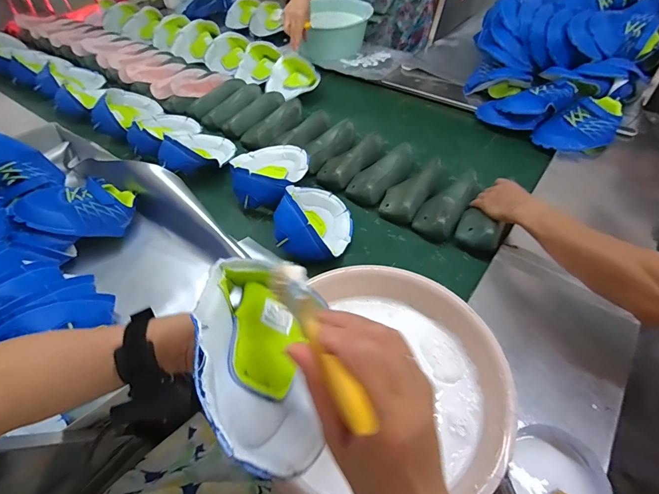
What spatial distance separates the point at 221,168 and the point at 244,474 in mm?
673

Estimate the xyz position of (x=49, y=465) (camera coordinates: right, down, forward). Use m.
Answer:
(-0.352, 0.276, 0.453)

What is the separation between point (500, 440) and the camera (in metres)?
0.40

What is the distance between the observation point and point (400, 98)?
123.5 centimetres

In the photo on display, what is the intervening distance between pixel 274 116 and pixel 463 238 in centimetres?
61.9

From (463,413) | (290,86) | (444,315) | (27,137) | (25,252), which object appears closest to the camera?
(463,413)

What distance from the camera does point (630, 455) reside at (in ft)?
2.39

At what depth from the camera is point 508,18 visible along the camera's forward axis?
1.05m

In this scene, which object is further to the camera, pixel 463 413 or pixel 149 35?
pixel 149 35

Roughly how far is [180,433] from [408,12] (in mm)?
1650

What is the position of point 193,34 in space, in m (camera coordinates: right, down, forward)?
(-0.541, -0.846, 1.430)

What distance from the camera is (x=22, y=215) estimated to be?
66.2 centimetres

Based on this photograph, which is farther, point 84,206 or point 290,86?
point 290,86

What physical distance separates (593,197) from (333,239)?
3.511 ft

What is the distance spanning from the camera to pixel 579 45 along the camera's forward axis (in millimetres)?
1024

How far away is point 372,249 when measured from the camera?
76.5cm

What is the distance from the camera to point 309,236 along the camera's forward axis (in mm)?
677

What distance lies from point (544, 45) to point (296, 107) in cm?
73.3

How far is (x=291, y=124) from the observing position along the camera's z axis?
105.1 cm

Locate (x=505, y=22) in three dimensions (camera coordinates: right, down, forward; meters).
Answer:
(0.510, -0.652, 1.051)

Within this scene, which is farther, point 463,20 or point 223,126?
point 463,20

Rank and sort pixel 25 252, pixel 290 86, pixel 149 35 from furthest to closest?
1. pixel 149 35
2. pixel 290 86
3. pixel 25 252

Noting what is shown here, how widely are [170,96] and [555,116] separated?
116.5 centimetres
